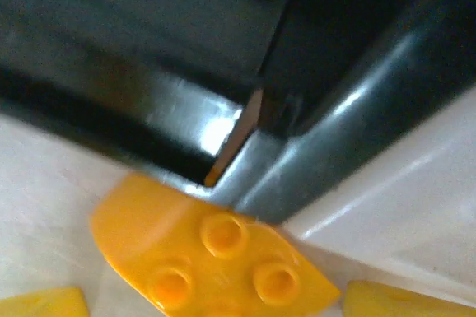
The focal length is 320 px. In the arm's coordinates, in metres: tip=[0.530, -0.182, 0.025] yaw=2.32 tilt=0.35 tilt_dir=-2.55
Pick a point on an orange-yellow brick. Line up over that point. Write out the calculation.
Orange-yellow brick: pixel (212, 286)
Where the gripper would land: (210, 298)
Offset right in the picture: about 0.000 m
Offset up in the picture: about 0.008 m
Picture right, in the arm's axes = (cos(yaw), sin(yaw)) = (cos(2.32), sin(2.32)) = (-0.681, 0.732)
Picture up, in the arm's axes = (-sin(yaw), cos(yaw)) = (-0.732, -0.681)
Move = offset right * picture right + offset up * picture up = 0.000 * (-0.681, 0.732) + 0.008 * (-0.732, -0.681) = (-0.006, -0.005) m
Target = tip + move = (0.530, -0.182) + (-0.006, -0.005) = (0.524, -0.187) m
Length of the move = sqrt((-0.006)^2 + (-0.005)^2) = 0.008 m
Already lined up (within 0.02 m)? 0.008 < 0.02, so yes
